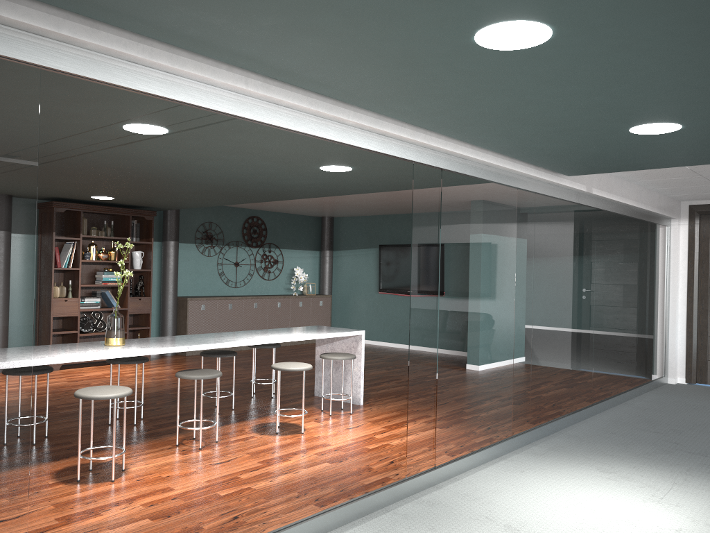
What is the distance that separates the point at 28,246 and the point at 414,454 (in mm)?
2390

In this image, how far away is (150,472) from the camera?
3746mm

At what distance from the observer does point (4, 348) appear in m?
1.89

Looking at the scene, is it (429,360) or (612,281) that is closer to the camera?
(429,360)

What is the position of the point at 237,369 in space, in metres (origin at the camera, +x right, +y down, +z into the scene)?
(-1.46, 1.28, 7.62)

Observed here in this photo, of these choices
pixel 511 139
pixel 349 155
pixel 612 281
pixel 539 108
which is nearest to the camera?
pixel 539 108

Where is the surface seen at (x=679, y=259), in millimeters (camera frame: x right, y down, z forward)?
(3909, -79, 7415)

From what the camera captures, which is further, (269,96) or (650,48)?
(269,96)

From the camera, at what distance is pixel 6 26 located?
73.1 inches

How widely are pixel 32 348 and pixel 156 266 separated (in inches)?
277

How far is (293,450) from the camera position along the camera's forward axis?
4266 millimetres

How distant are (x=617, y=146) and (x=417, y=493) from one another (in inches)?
92.1

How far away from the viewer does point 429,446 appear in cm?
364

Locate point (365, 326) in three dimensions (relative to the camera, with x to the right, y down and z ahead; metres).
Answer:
(0.19, 1.04, 10.69)

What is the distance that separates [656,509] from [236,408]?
11.4ft

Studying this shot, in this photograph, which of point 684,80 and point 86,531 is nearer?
point 684,80

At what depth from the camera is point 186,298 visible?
869cm

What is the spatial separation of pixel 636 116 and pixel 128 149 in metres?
3.11

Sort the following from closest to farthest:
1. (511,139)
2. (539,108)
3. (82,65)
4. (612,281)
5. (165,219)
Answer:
(82,65) < (539,108) < (511,139) < (612,281) < (165,219)

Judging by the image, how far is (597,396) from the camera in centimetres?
567

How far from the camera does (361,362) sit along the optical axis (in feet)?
18.9

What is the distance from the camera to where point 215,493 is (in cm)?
343

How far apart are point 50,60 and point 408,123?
1.82 meters
